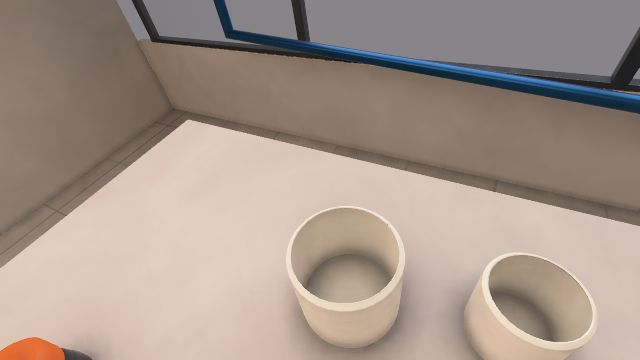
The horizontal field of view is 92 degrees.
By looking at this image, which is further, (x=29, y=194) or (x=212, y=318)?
(x=29, y=194)

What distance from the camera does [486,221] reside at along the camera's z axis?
509 millimetres

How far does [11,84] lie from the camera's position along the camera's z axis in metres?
1.64

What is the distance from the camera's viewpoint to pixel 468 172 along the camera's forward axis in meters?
1.65

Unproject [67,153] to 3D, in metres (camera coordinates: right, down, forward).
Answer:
(-1.597, -0.168, 1.954)

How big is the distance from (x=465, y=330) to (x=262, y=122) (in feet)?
6.37

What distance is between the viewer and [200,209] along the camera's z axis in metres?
0.61

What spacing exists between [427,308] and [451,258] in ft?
0.30

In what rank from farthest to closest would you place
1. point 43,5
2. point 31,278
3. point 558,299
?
1. point 43,5
2. point 31,278
3. point 558,299

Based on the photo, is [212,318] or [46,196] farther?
[46,196]

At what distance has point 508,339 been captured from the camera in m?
0.31

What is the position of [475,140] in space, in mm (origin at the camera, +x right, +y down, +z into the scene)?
(755, -192, 1500)

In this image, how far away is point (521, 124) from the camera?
1347 mm

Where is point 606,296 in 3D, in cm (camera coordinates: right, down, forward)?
(37.8, 15.4, 40.7)

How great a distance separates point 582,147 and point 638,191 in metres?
0.31

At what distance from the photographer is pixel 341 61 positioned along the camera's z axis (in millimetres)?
1546

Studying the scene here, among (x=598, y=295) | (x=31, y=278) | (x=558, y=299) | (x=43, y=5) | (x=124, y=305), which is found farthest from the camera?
(x=43, y=5)

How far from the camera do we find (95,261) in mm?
550

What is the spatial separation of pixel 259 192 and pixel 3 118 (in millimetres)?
1907

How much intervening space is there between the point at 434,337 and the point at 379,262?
12.0 cm

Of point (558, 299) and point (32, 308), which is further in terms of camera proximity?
point (32, 308)

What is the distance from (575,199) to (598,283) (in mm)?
1329

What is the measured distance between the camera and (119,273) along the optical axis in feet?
1.73
